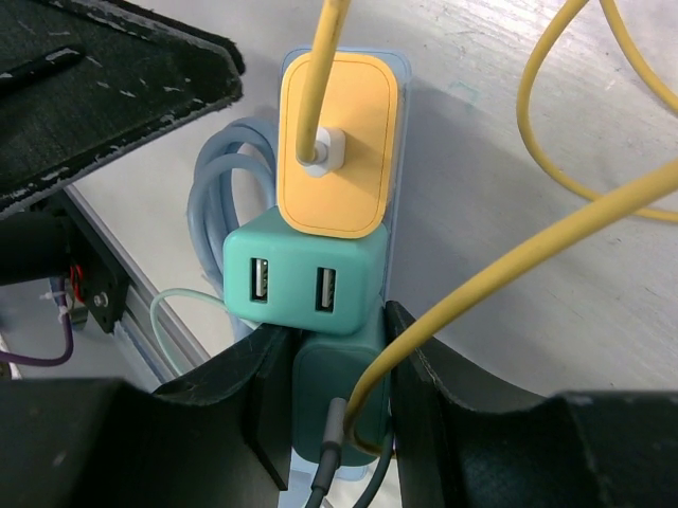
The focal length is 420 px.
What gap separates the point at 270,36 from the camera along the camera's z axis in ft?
0.682

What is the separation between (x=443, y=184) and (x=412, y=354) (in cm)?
9.2

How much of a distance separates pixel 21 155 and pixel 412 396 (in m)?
0.106

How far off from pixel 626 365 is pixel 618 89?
0.295 feet

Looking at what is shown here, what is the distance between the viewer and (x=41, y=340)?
53.7 centimetres

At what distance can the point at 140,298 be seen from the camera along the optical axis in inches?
13.56

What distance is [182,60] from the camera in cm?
10.0

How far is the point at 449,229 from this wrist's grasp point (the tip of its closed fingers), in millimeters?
56

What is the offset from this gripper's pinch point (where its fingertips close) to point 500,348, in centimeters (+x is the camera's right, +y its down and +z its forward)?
(6.2, 1.7, 1.6)

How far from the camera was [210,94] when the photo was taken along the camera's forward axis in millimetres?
104

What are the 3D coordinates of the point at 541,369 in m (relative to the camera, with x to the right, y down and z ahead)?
(0.074, 0.041, 0.157)

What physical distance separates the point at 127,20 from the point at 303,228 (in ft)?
0.201

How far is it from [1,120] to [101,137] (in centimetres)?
2.0

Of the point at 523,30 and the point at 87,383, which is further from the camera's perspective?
the point at 523,30

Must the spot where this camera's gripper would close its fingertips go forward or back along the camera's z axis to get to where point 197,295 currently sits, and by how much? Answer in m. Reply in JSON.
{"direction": "forward", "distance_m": 0.140}

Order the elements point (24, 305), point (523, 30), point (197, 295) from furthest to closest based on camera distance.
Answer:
1. point (24, 305)
2. point (197, 295)
3. point (523, 30)

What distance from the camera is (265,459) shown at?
84 millimetres

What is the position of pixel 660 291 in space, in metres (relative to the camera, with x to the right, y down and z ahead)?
(0.099, 0.010, 0.130)

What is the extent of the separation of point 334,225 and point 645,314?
0.107 meters

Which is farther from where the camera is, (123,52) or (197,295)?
(197,295)

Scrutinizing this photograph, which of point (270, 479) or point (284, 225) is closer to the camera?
point (270, 479)

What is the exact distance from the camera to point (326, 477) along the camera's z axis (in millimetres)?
99

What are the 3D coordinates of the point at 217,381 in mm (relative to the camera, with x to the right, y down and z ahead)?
(-24, 23, 77)

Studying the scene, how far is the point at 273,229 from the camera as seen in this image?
4.36 inches

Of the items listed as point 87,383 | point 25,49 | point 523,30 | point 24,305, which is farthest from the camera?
point 24,305

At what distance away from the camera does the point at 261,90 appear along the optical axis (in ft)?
0.718

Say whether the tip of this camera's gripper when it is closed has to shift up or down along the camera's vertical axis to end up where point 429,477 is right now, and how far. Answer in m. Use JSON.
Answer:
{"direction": "down", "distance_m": 0.020}
